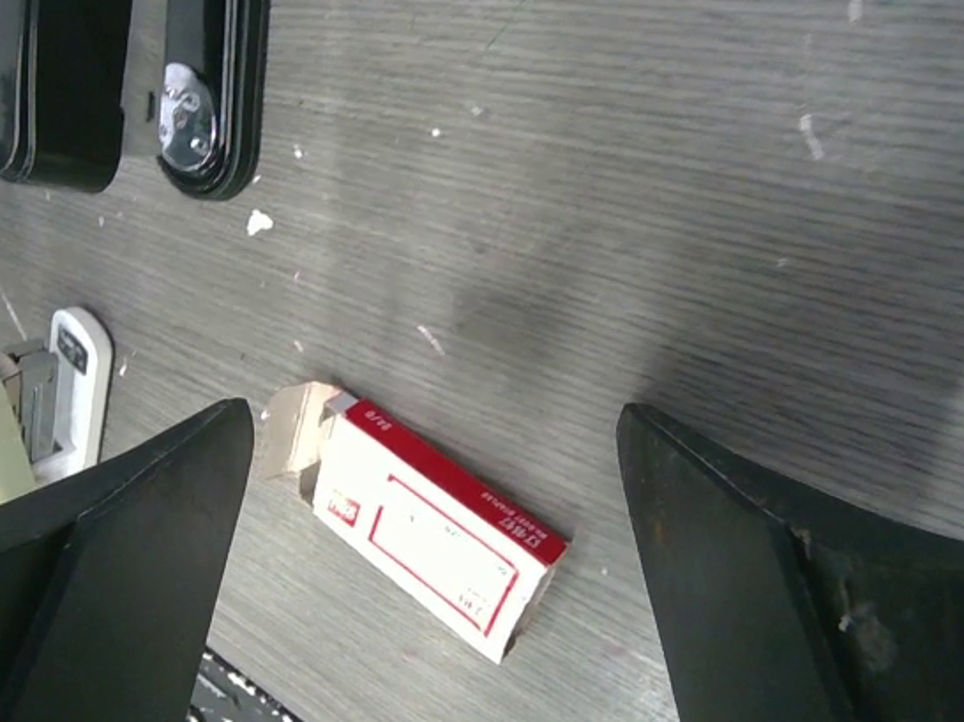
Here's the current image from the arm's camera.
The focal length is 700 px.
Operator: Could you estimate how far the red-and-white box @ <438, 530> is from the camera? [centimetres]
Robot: 17.8cm
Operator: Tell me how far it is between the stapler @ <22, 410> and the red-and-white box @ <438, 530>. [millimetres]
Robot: 174mm
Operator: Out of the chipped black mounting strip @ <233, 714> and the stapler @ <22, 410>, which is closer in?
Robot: the stapler
